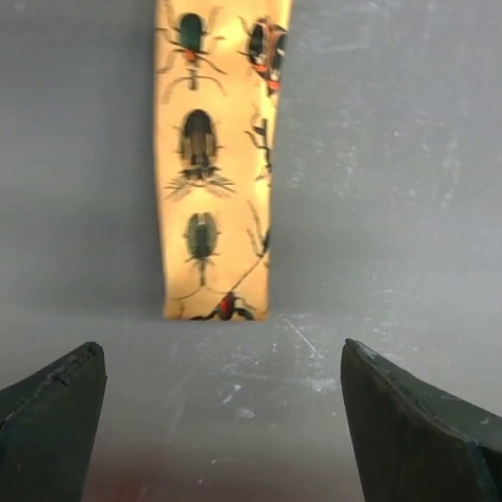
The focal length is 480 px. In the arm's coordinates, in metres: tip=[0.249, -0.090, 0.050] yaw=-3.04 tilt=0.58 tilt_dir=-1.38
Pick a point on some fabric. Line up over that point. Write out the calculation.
Fabric: at (218, 47)
Going straight down, the gripper lands at: (228, 313)
Offset right in the image ≈ -0.001 m
Offset up in the image ≈ 0.091 m
Image right, in the arm's axes = (cos(yaw), sin(yaw)) = (cos(-3.04), sin(-3.04)) = (-0.995, -0.101)
Image up, in the arm's axes = (-sin(yaw), cos(yaw)) = (0.101, -0.995)
Move = offset right × image right + offset up × image up = -0.001 × (-0.995, -0.101) + 0.091 × (0.101, -0.995) = (0.010, -0.090) m
Target = tip + move = (0.249, -0.090) + (0.010, -0.090) = (0.259, -0.180) m
Distance to move = √(0.010² + (-0.090)²) = 0.091 m
Lined up before the move (within 0.02 m)? 0.091 ≥ 0.02, so no
